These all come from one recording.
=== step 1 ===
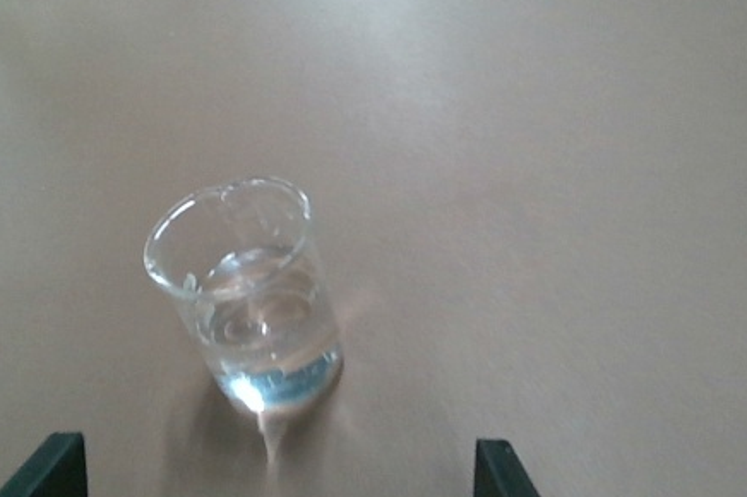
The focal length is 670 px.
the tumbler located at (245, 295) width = 45 millimeters
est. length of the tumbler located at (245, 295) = 74 millimeters
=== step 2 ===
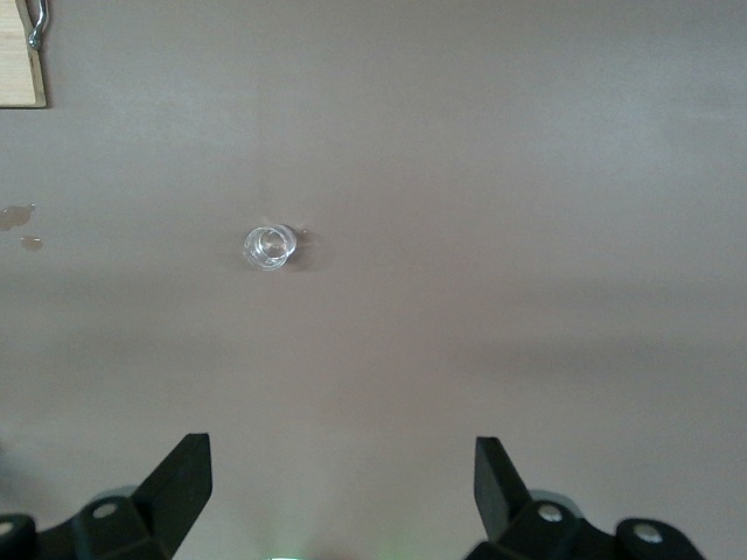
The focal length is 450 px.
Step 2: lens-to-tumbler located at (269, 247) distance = 554 millimeters
